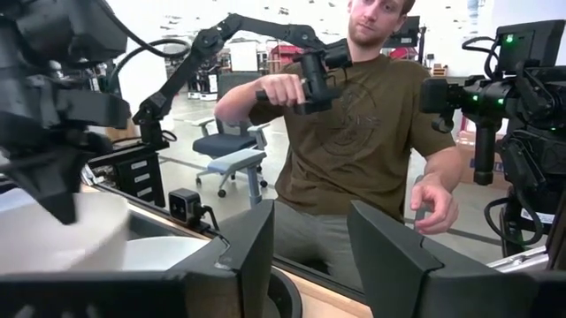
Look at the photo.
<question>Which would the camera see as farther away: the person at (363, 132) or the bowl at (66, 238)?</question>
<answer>The person</answer>
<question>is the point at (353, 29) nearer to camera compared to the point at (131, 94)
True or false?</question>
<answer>True</answer>
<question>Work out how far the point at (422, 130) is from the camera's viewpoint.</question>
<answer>66.5 cm</answer>
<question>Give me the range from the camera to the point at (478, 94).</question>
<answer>37.9 cm</answer>
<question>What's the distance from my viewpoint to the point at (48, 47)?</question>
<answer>27.2 cm</answer>
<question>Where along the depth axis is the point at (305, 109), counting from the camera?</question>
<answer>49.8 cm</answer>
